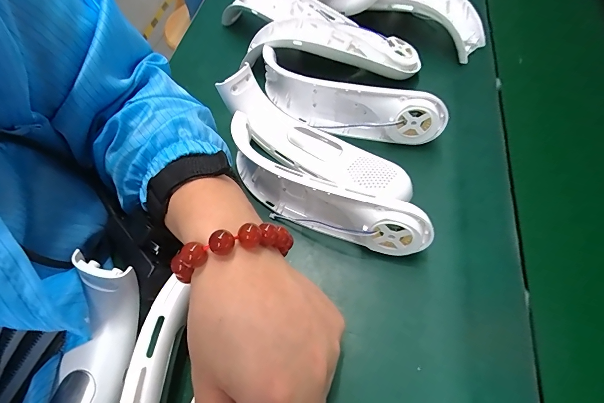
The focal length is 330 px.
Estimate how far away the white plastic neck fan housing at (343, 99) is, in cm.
32.6
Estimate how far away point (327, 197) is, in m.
0.26
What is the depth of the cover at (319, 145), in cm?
30.4
